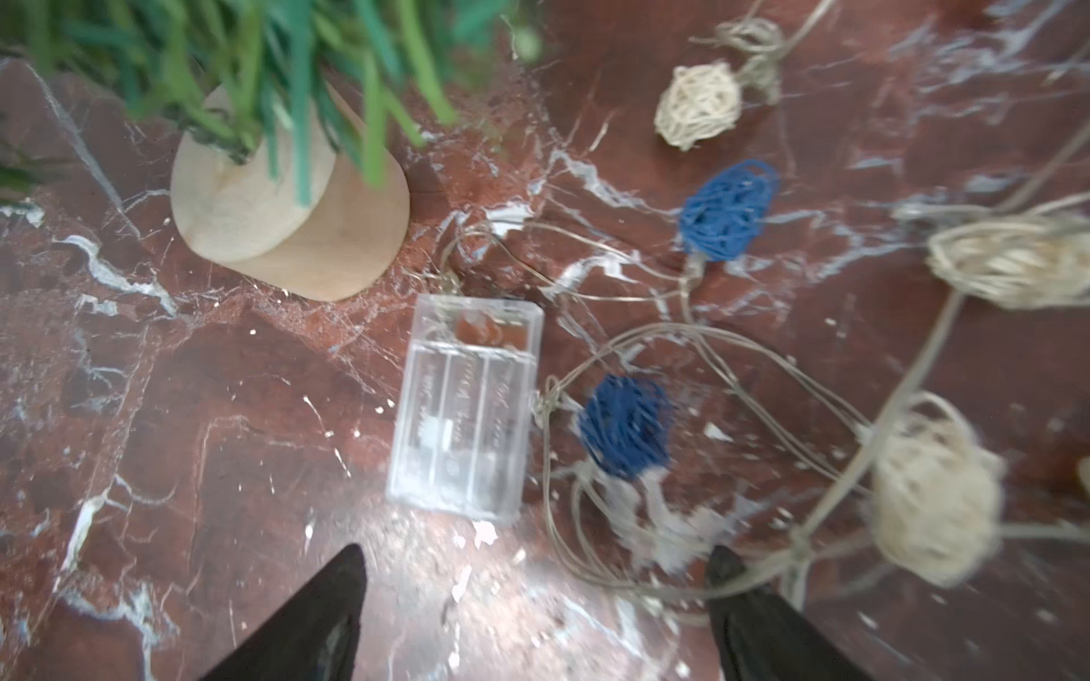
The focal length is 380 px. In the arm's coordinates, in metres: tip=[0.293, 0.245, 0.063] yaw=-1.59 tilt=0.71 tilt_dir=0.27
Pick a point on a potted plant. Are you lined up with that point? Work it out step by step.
Potted plant: at (277, 209)
Where the gripper would land, going straight down: (568, 515)
Offset right in the picture ≈ -0.097 m
Offset up in the picture ≈ 0.102 m
Picture right, in the arm's axes = (cos(yaw), sin(yaw)) = (cos(-1.59), sin(-1.59)) = (-0.019, -1.000)
Picture up, in the arm's axes = (-sin(yaw), cos(yaw)) = (1.000, -0.019)
Move = offset right × picture right + offset up × picture up = -0.097 × (-0.019, -1.000) + 0.102 × (1.000, -0.019) = (0.104, 0.095) m
Goal = tip + move = (0.293, 0.245) + (0.104, 0.095) = (0.397, 0.340) m
Distance to move = √(0.104² + 0.095²) = 0.141 m
Lined up (within 0.02 m)? 0.141 ≥ 0.02, so no
